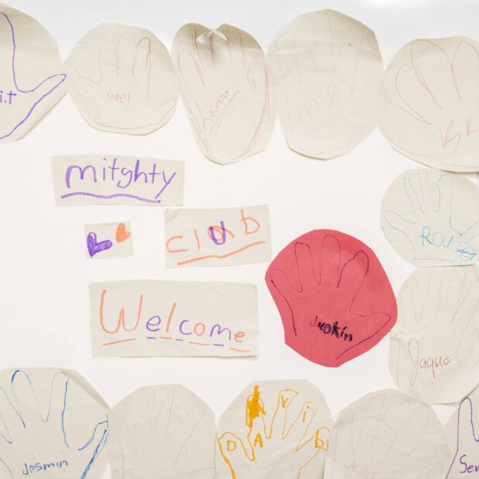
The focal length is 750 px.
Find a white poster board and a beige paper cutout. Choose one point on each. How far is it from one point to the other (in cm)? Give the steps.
White poster board: at (63, 272), depth ≈ 92.6 cm
Beige paper cutout: at (173, 319), depth ≈ 93.4 cm
Offset across the image ≈ 14.8 cm
Depth offset = 93.4 - 92.6 = 0.8 cm
Total distance = √(offset across the image² + depth offset²) = √(14.8² + 0.8²) = 14.8 cm
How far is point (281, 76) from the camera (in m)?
0.952
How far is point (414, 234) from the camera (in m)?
0.958
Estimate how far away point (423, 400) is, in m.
0.960
